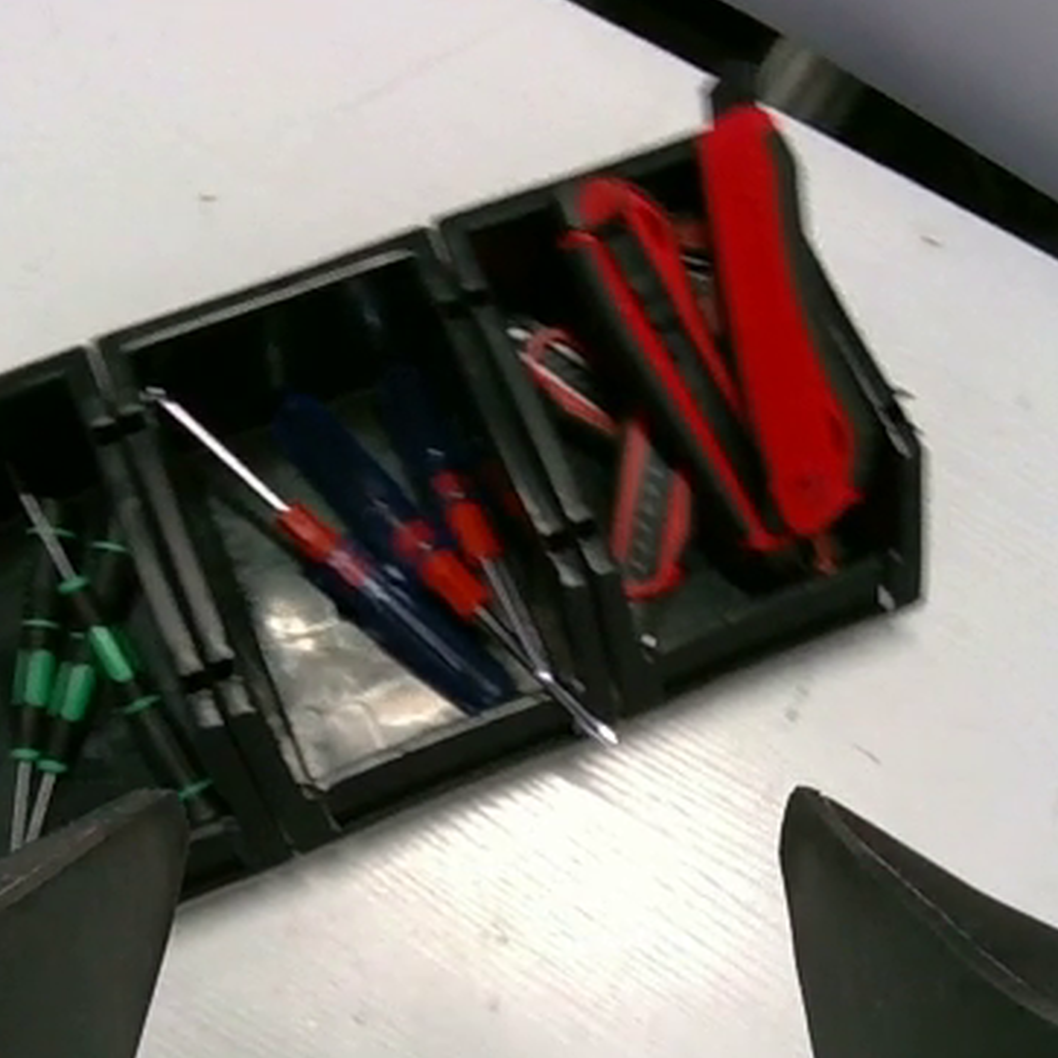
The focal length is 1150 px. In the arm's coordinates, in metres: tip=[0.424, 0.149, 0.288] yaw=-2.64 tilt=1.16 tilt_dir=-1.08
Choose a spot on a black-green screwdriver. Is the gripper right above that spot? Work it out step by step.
Black-green screwdriver: pixel (167, 753)
Going straight down, the gripper lands at: (490, 945)
Offset right in the image: about -0.119 m
Offset up in the image: about 0.065 m
Image right, in the arm's axes = (cos(yaw), sin(yaw)) = (cos(-2.64), sin(-2.64)) = (-0.877, -0.481)
Image up, in the arm's axes = (-sin(yaw), cos(yaw)) = (0.481, -0.877)
Move = offset right * image right + offset up * image up = -0.119 * (-0.877, -0.481) + 0.065 * (0.481, -0.877) = (0.136, 0.000) m
New position = tip + move = (0.424, 0.149) + (0.136, 0.000) = (0.560, 0.149) m
Length of the move = sqrt(0.136^2 + 0.000^2) = 0.136 m
Lined up (within 0.02 m)? 0.136 >= 0.02, so no
